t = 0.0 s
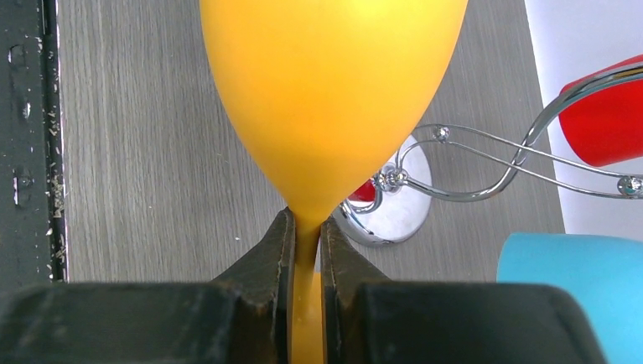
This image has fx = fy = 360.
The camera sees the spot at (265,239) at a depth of 11.2 cm.
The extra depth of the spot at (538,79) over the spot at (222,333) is 63.7 cm.
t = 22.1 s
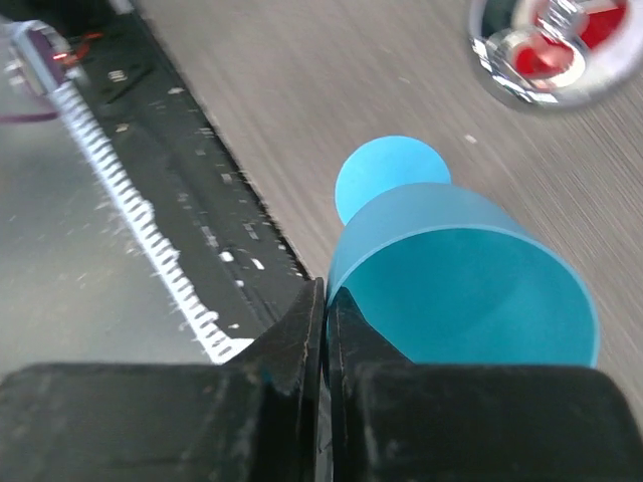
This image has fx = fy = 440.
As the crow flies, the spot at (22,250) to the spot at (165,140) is 21.5 cm.
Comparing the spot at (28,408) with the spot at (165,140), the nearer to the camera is the spot at (28,408).
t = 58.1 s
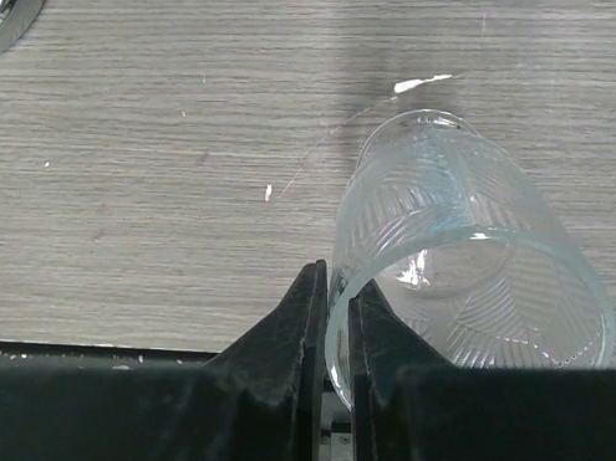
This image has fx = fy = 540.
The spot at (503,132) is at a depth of 24.3 cm.
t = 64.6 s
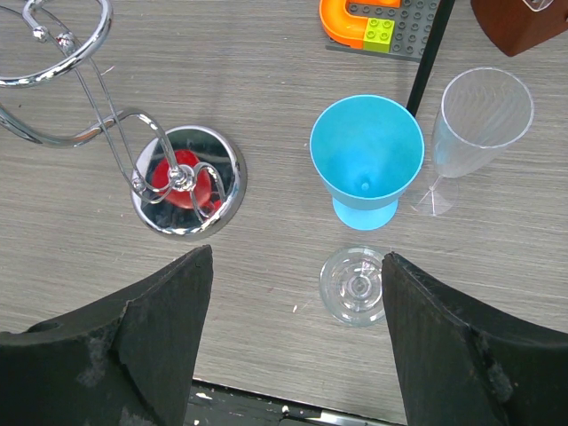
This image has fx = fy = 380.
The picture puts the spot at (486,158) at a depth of 24.3 cm.
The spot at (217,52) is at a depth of 52.2 cm.
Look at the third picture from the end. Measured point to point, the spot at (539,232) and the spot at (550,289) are 25.6 cm apart.
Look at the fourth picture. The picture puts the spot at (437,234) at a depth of 41.8 cm.
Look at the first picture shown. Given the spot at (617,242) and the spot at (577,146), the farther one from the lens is the spot at (577,146).
